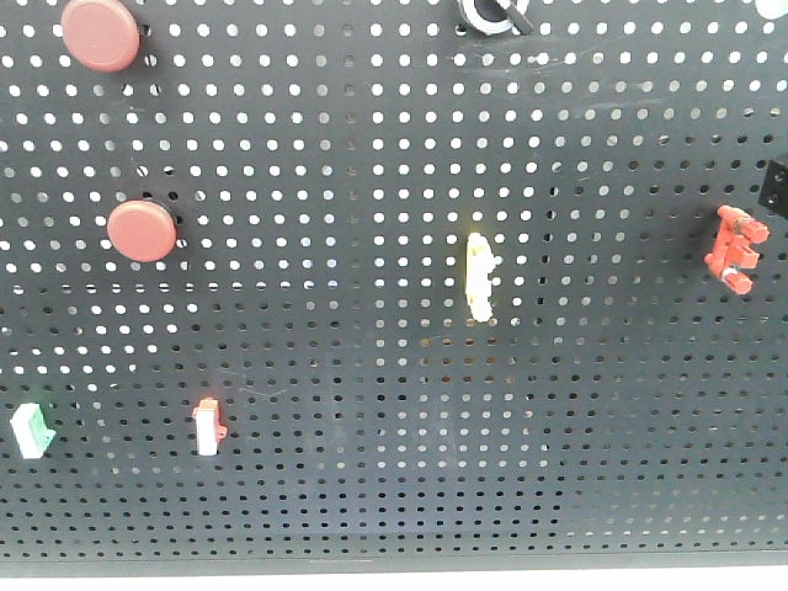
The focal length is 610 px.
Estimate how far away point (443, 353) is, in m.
0.432
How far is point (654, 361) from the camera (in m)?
0.441
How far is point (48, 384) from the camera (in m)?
0.434
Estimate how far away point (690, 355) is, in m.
0.439
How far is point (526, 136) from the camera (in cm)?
36.6
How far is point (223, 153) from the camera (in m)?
0.365
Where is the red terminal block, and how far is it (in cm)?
(733, 253), 37.3 cm
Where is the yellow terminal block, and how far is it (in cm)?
(478, 287), 36.7 cm
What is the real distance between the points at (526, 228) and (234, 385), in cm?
23.4
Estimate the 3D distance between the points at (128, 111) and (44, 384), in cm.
21.2
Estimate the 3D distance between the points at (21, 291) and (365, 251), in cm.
22.9
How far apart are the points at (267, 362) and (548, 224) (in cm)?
21.6
